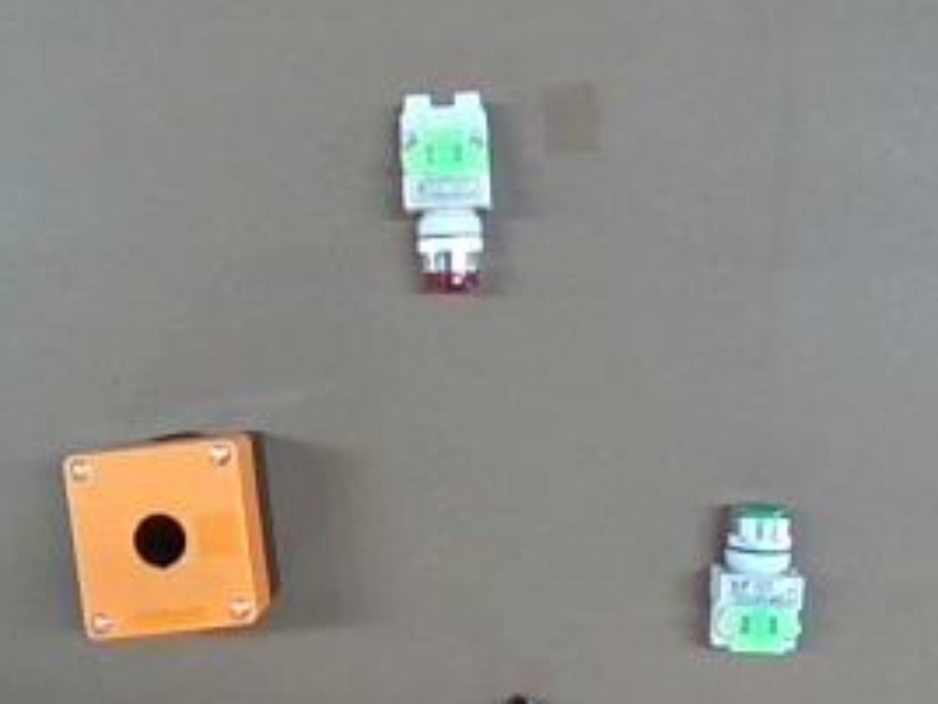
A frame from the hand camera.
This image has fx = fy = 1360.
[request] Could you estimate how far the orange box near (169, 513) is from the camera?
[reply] approx. 0.552 m
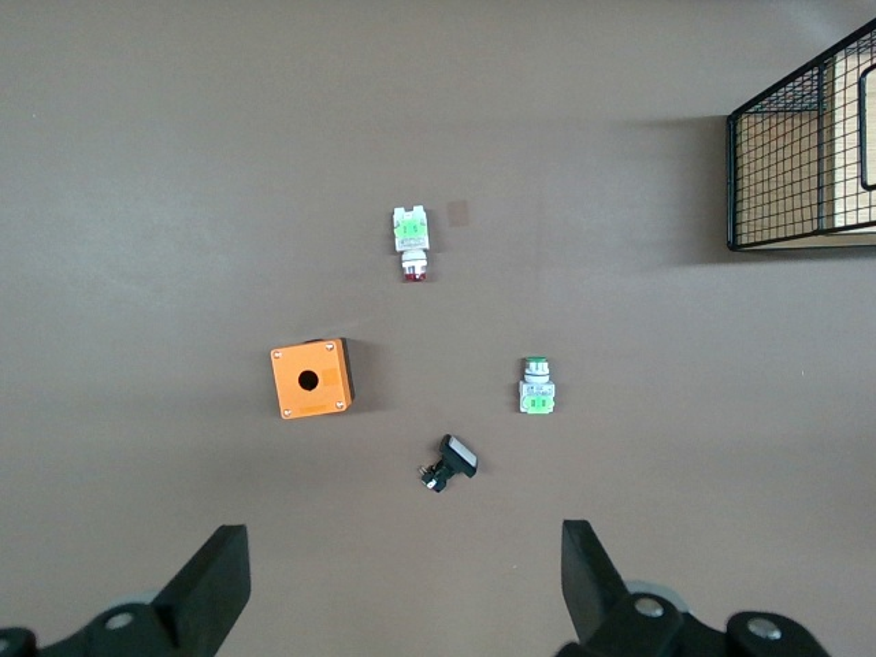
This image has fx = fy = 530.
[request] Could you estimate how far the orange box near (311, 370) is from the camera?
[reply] approx. 0.568 m
